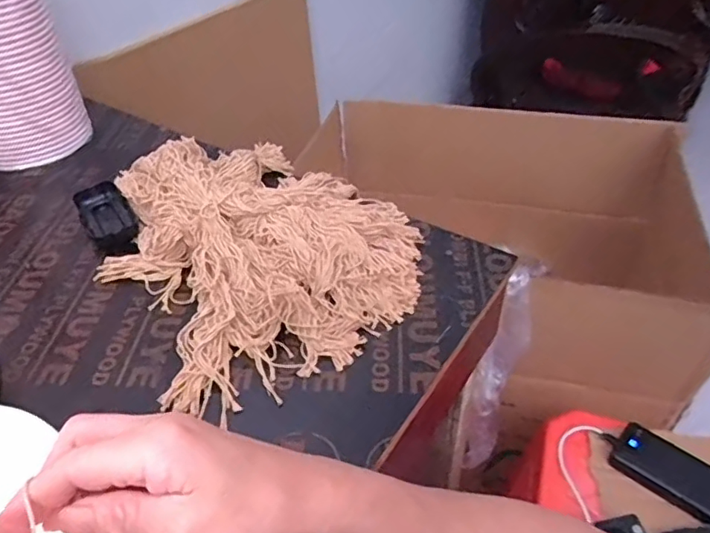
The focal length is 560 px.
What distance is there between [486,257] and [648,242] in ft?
2.608

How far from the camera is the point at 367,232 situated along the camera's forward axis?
0.586 m

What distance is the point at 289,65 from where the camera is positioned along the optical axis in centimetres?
146.2

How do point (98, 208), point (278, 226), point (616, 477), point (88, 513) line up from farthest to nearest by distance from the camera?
point (616, 477)
point (98, 208)
point (278, 226)
point (88, 513)

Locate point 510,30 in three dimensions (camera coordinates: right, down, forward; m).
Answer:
(0.602, -0.912, 2.152)

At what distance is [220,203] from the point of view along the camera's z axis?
59.4cm

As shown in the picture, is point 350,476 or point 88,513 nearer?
point 88,513

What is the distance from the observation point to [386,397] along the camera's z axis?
0.470m

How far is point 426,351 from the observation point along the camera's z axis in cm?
50.0

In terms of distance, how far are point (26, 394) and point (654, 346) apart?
2.497ft

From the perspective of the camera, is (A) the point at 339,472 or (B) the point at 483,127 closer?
(A) the point at 339,472

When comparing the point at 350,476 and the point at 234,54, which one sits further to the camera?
the point at 234,54

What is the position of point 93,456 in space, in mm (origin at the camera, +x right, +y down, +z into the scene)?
(-117, 85, 249)

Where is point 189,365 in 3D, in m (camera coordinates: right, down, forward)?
(-0.144, 0.085, 0.483)

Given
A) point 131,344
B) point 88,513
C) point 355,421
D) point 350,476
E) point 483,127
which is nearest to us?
point 88,513

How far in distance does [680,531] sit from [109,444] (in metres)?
0.710

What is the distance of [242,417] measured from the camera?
45.8 cm

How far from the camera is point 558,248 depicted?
130.3cm

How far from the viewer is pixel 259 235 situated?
587 mm

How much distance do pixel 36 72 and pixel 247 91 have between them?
865 millimetres

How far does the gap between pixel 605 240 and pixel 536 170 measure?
0.225 metres

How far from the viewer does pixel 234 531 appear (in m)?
0.245

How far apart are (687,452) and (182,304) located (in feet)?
2.268
